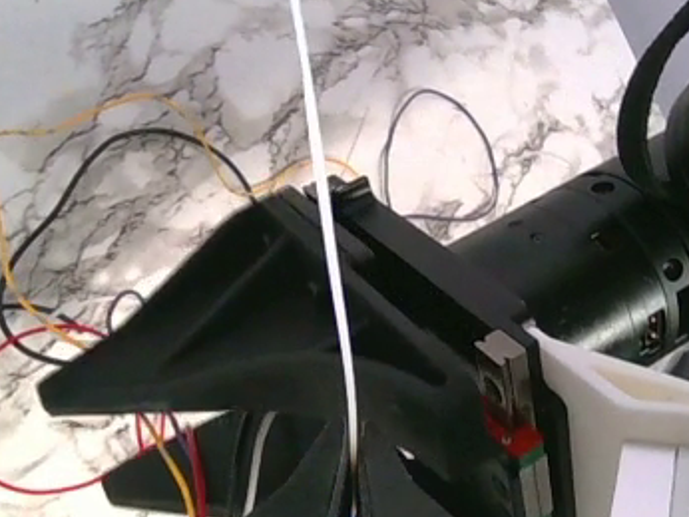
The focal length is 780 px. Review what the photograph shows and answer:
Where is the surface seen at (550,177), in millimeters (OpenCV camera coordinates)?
(152, -58, 578)

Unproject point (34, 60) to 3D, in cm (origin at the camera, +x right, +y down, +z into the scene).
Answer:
(-13.6, -8.7, 35.6)

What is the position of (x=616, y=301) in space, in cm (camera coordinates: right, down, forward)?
(6.7, 1.1, 18.9)

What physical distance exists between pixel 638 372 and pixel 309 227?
3.44 inches

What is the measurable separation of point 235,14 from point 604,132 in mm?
339

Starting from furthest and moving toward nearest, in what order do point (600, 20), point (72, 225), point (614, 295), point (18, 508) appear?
point (600, 20) > point (72, 225) > point (18, 508) > point (614, 295)

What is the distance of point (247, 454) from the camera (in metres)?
0.201

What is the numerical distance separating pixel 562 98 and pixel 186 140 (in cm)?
33.6

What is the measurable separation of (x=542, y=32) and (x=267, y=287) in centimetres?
48.6

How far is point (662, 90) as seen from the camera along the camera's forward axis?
77.5cm

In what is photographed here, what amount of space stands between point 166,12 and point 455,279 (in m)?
0.286

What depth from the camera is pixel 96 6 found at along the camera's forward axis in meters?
0.382

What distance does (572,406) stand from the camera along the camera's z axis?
14.8 centimetres

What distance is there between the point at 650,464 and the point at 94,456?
0.841 ft

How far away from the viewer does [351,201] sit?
205mm

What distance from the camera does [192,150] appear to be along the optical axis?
1.293 ft

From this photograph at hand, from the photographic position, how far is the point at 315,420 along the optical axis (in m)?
0.187

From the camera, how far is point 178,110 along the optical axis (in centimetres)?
39.5

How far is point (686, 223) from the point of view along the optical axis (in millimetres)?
197

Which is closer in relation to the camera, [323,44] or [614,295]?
[614,295]

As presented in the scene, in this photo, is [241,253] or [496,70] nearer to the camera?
[241,253]

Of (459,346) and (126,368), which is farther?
(126,368)

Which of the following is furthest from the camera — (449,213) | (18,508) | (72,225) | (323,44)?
(449,213)
